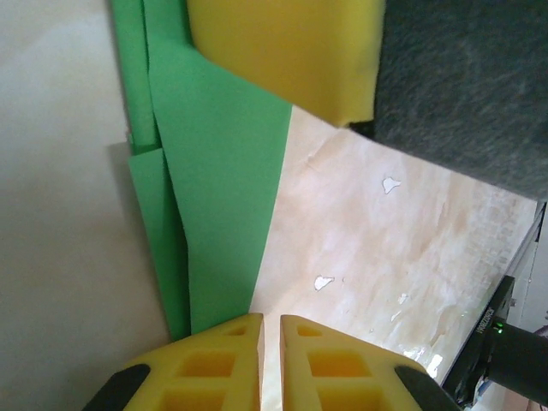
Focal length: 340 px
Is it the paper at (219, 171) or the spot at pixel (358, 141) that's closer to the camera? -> The paper at (219, 171).
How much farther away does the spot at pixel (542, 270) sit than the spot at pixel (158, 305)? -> 49.6 cm.
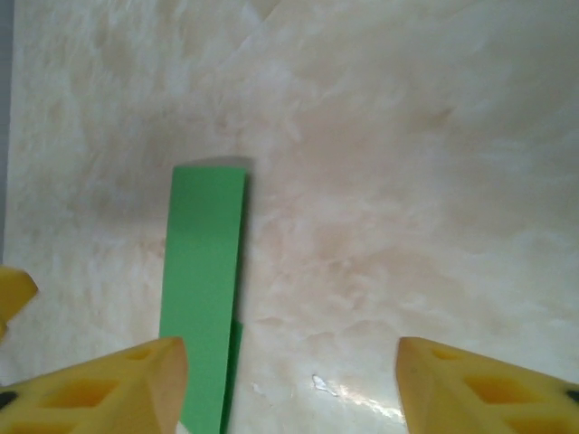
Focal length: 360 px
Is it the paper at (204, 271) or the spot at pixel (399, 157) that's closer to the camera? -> The spot at pixel (399, 157).
